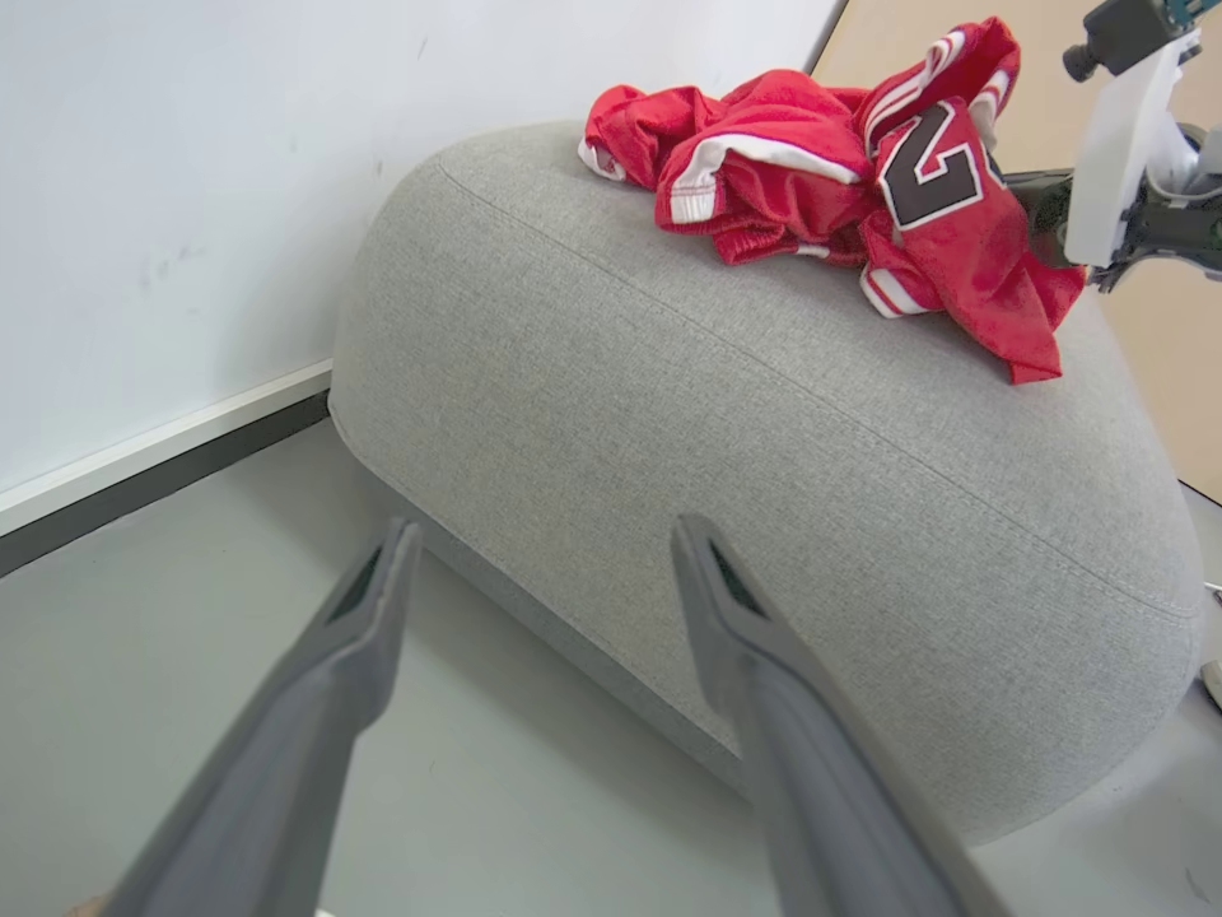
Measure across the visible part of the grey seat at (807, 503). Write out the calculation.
Physical span ≈ 52.9 cm
Endpoints: (335, 349), (1202, 632)
Span in the image = √((1202 - 335)² + (632 - 349)²) = 912 px
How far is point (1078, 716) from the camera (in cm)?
29.3
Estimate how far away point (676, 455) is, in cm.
33.7
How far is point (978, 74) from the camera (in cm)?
28.3
